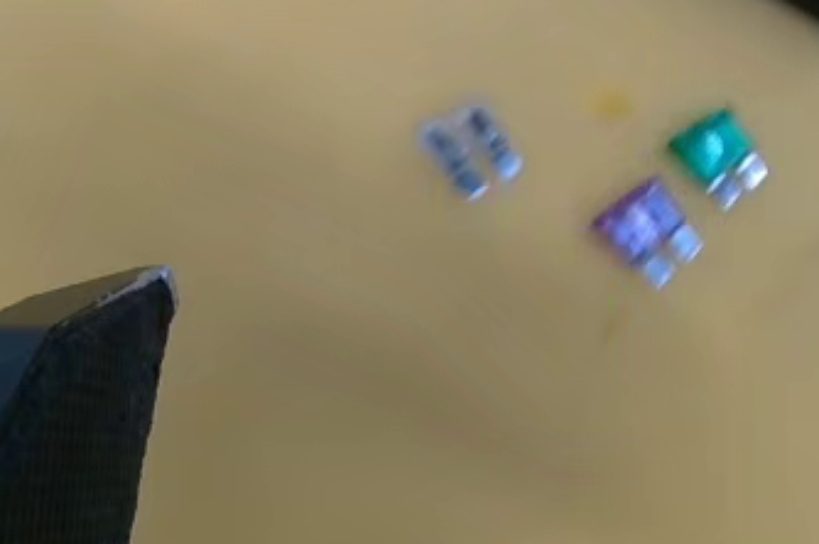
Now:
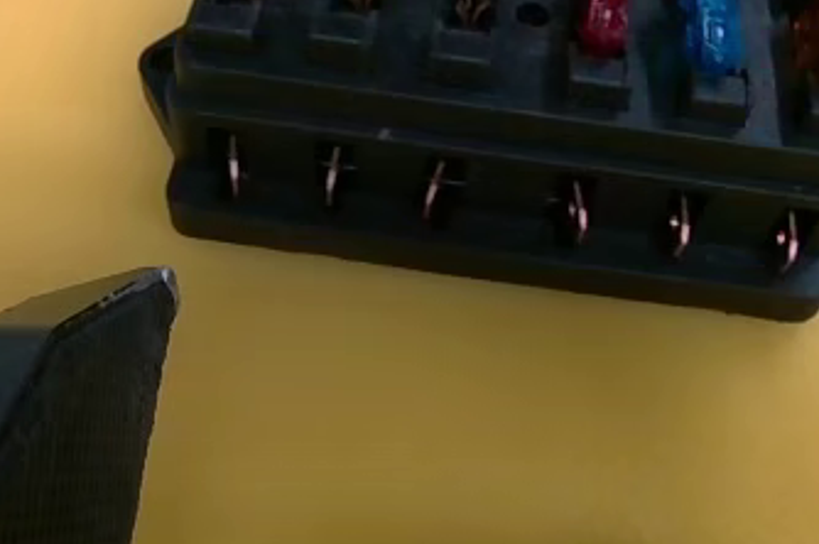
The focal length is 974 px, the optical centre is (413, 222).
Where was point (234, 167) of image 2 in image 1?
out of view
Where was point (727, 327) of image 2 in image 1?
out of view
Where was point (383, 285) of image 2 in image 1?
out of view
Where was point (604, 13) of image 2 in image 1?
out of view
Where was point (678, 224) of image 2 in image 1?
out of view
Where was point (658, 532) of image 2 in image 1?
[763, 101]
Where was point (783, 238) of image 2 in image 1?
out of view
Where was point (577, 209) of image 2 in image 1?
out of view
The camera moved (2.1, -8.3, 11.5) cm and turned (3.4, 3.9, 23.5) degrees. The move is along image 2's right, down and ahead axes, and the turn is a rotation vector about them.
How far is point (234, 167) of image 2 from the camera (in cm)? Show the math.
In image 1: out of view, so can't triangulate
Depth by eye ≈ 13.7 cm
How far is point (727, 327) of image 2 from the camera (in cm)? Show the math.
In image 1: out of view, so can't triangulate
Depth by eye ≈ 14.2 cm
